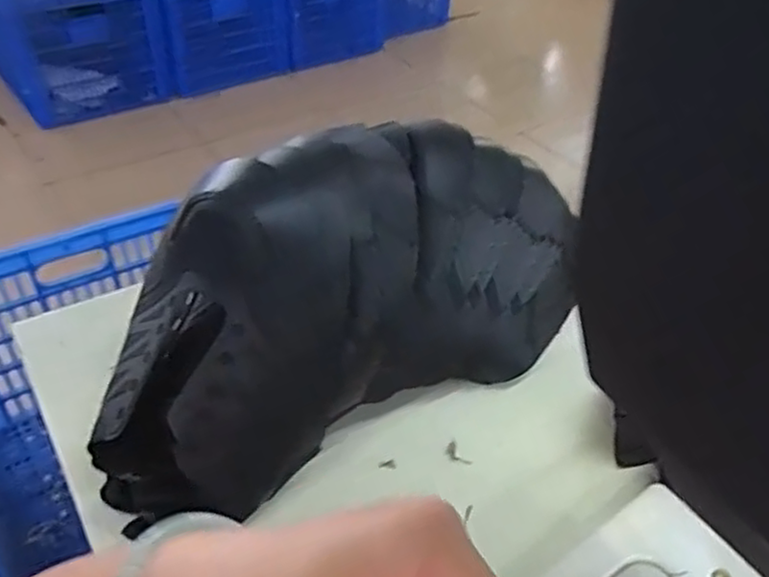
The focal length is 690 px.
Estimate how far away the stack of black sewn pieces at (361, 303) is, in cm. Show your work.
Opposite edges: (89, 453), (566, 202)
True size ≈ 37.1 cm
Apparent size = sqrt((566 - 89)^2 + (453 - 202)^2) = 539 px
Depth = focal length * true size / apparent size = 690 * 37.1 / 539 = 47.5 cm
